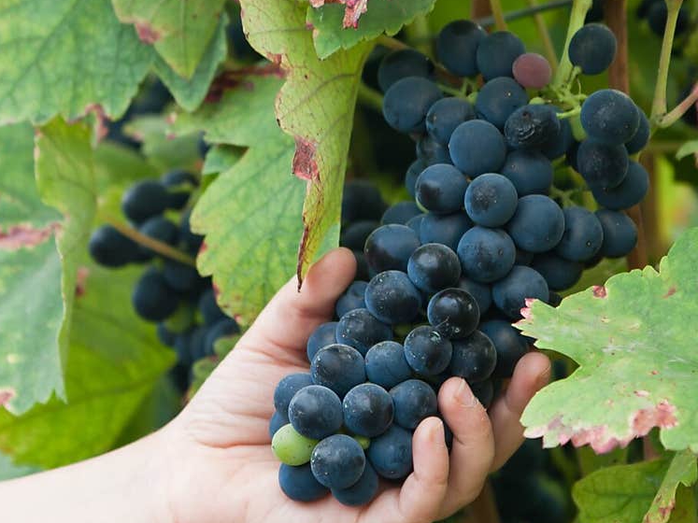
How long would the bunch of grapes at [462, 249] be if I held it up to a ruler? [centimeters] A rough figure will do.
approximately 16 cm
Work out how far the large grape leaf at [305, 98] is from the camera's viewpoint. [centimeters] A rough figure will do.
approximately 54 cm
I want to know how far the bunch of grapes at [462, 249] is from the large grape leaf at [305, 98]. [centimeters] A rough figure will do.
approximately 6 cm
